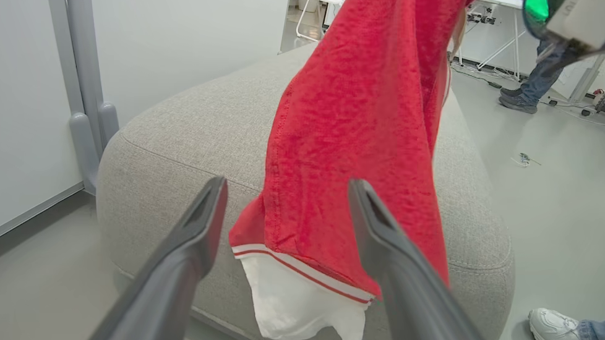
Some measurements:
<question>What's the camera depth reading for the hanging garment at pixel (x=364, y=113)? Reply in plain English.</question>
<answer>The hanging garment at pixel (x=364, y=113) sits about 20.8 centimetres away.</answer>
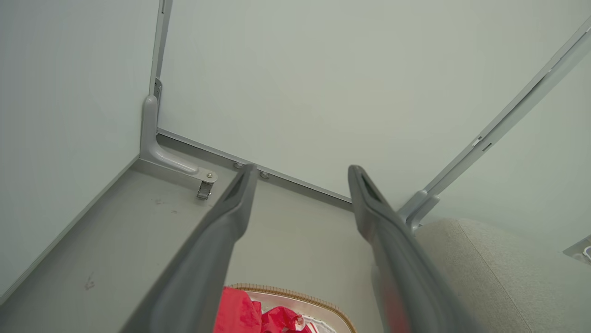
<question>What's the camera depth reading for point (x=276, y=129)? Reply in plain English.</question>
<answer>Point (x=276, y=129) sits about 69.7 centimetres away.</answer>
